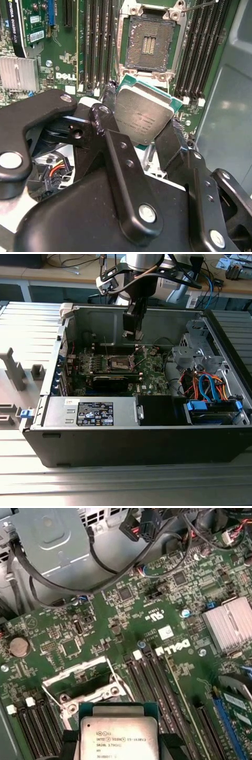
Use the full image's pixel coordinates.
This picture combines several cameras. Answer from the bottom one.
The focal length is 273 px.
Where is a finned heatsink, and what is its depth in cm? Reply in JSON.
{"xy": [233, 625], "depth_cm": 26.8}
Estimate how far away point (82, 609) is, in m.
0.283
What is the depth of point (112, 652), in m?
0.280
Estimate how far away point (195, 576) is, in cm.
28.0
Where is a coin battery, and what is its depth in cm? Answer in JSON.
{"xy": [18, 646], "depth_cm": 27.9}
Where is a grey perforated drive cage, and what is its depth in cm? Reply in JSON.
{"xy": [39, 510], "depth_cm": 20.5}
